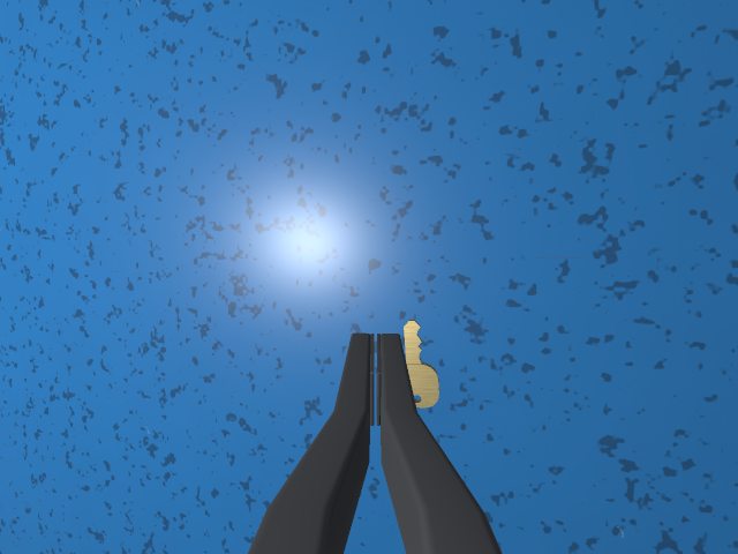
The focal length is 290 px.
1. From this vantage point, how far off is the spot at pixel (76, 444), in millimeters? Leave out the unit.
206
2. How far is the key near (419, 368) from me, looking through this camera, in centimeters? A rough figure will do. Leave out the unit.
14
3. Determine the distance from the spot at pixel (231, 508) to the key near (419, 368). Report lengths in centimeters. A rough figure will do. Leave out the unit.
15
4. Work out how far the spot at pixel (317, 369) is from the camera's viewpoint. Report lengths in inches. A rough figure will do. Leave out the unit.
6
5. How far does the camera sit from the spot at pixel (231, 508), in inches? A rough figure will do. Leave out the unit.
7
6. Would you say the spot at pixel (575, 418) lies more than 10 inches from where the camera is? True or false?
false
